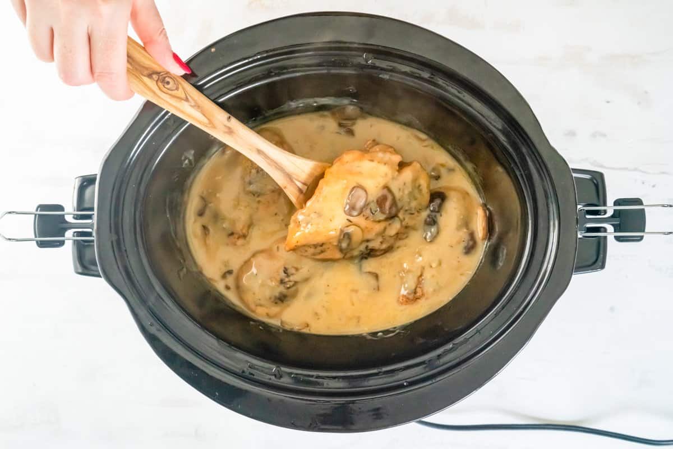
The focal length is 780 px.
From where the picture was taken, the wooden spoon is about 19.5 inches away.
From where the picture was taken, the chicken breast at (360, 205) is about 20.0 inches away.
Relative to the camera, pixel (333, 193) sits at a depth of 19.9 inches.
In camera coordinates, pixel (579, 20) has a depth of 23.5 inches.
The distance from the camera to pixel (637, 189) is 23.6 inches.
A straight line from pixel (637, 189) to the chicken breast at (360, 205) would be 9.2 inches long.
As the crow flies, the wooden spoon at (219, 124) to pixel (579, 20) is 11.6 inches.
